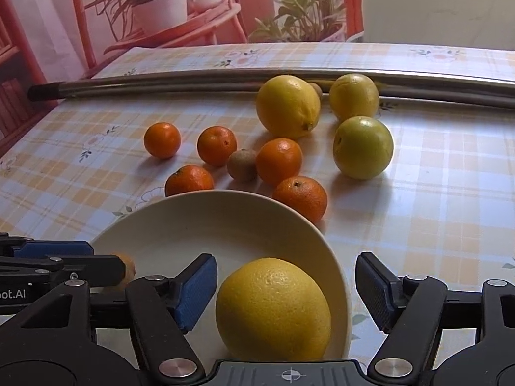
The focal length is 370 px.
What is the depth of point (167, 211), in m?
0.258
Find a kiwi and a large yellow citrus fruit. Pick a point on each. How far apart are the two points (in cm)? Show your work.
Kiwi: at (242, 164), depth ≈ 29.1 cm
Large yellow citrus fruit: at (353, 96), depth ≈ 30.9 cm
Gap across the image ≈ 11.1 cm
Depth gap = 30.9 - 29.1 = 1.8 cm
Straight-line distance = sqrt(gap across the image^2 + depth gap^2) = sqrt(11.1^2 + 1.8^2) = 11.2 cm
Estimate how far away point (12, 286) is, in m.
0.125
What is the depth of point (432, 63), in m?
0.407
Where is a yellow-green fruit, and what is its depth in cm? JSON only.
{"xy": [272, 308], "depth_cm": 14.3}
